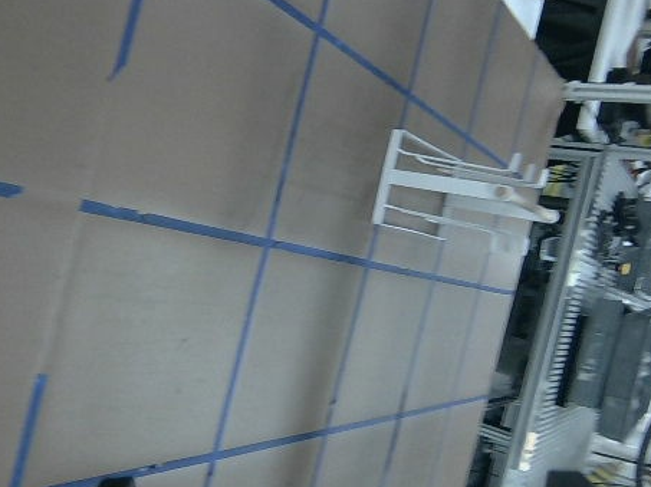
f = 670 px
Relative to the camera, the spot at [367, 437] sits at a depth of 40.8in.
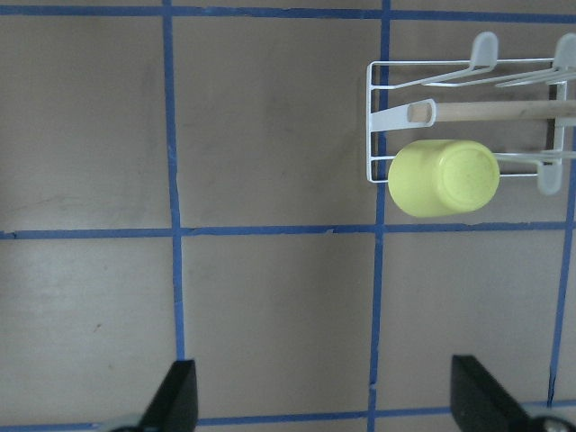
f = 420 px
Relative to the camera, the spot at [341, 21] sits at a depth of 18.0in.
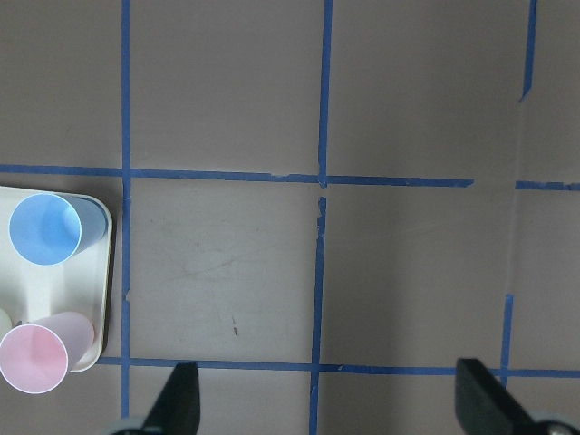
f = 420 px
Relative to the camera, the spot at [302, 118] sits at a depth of 20.0in.
